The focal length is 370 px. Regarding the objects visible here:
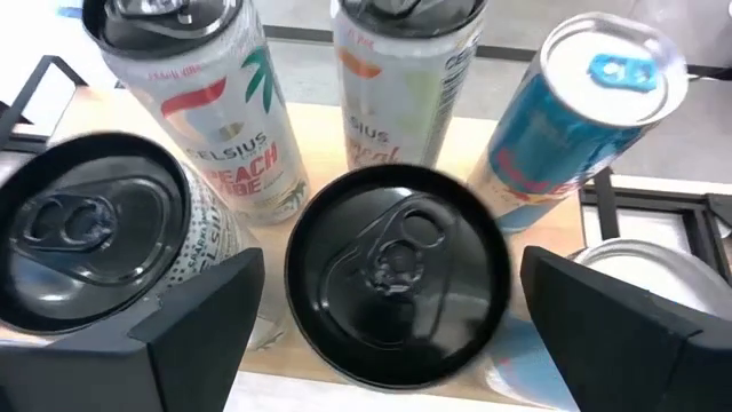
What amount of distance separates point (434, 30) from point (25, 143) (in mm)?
532

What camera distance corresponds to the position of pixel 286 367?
22.4 centimetres

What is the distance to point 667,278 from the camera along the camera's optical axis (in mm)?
111

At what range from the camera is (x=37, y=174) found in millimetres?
100

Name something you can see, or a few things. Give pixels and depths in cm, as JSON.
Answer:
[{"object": "black-lidded can", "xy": [397, 266], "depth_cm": 8.8}, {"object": "blue can", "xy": [588, 103], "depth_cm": 13.3}]

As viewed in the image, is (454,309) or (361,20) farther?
(361,20)

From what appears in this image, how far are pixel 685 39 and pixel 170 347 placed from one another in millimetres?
2281

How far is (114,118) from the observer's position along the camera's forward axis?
0.30 meters

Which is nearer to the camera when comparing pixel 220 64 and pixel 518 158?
pixel 220 64

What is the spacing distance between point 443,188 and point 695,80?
80.88 inches

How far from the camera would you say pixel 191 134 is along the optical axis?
15.0 centimetres

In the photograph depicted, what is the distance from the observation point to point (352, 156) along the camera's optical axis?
8.00 inches

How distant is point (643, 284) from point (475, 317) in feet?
0.20

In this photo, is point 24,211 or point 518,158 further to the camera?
point 518,158

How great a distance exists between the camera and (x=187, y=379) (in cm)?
7.0

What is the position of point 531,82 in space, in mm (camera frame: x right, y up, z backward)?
(66, 49, -147)

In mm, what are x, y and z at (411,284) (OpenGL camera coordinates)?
(11, -18, -88)

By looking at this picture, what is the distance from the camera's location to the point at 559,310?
0.291 feet
